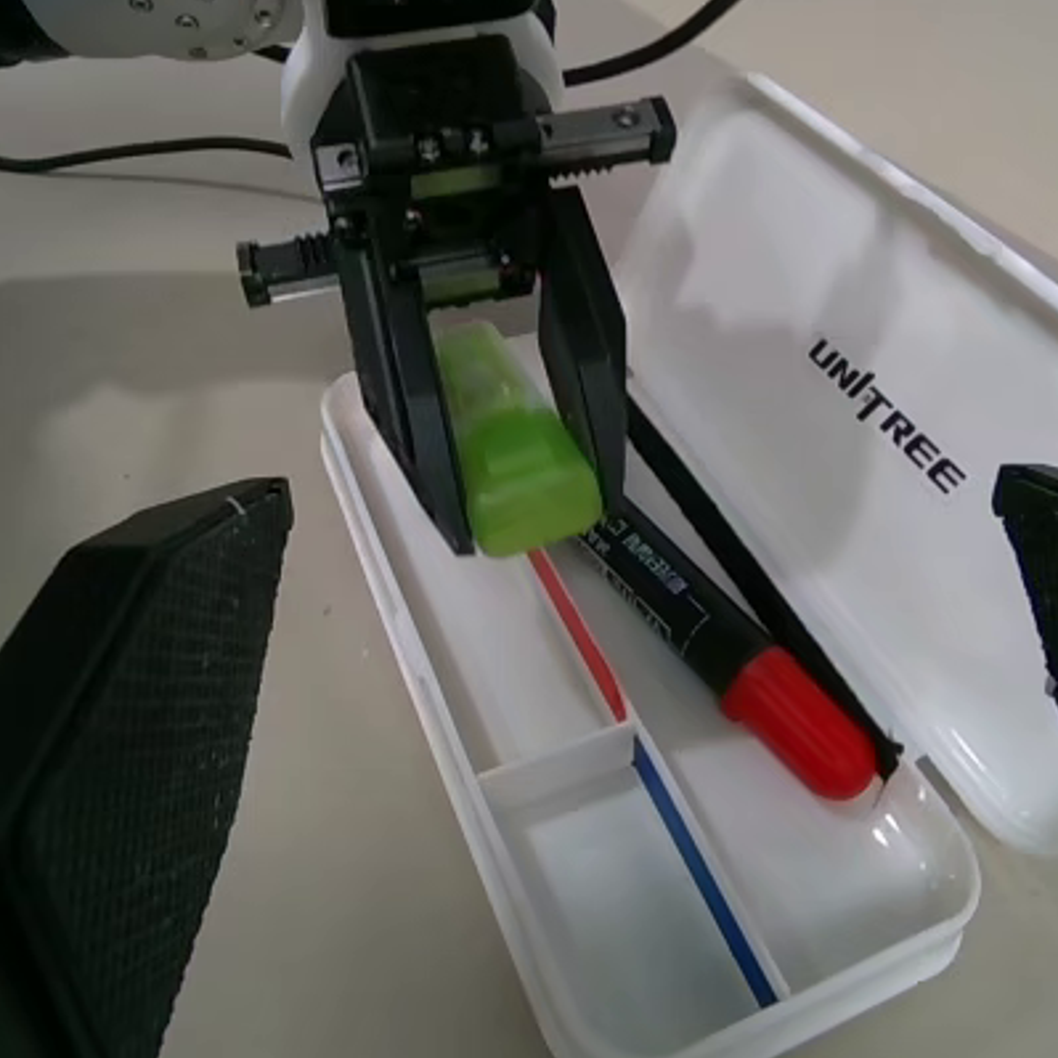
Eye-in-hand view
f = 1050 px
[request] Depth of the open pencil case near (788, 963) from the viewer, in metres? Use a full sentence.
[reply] The z-distance from the camera to the open pencil case near (788, 963) is 0.197 metres.
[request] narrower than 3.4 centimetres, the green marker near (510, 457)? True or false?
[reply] true
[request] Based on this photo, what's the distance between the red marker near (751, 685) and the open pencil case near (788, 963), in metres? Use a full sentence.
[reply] distance from the red marker near (751, 685) to the open pencil case near (788, 963) is roughly 0.054 metres
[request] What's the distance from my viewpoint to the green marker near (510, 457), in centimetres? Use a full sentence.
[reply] Measured from the camera, the green marker near (510, 457) is 19.5 centimetres away.
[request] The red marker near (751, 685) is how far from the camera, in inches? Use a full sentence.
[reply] Measured from the camera, the red marker near (751, 685) is 8.8 inches away.
